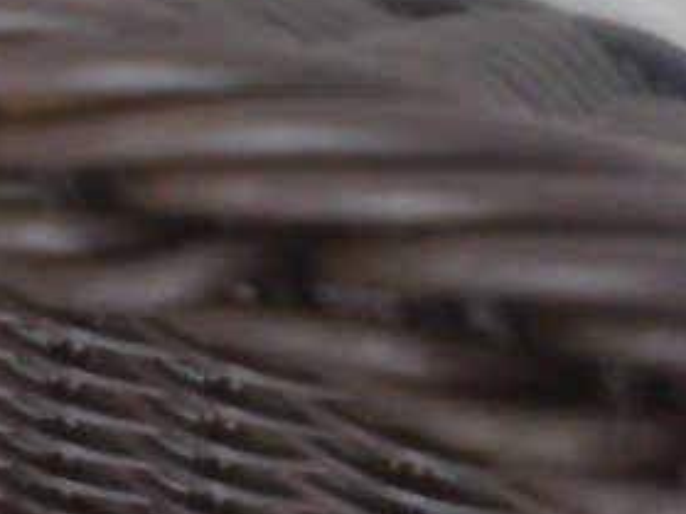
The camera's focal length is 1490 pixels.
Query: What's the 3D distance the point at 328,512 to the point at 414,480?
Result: 14 millimetres
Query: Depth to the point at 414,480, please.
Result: 189 millimetres
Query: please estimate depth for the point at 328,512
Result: 196 millimetres
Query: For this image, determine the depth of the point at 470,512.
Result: 189 millimetres
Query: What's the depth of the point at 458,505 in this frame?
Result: 189 millimetres
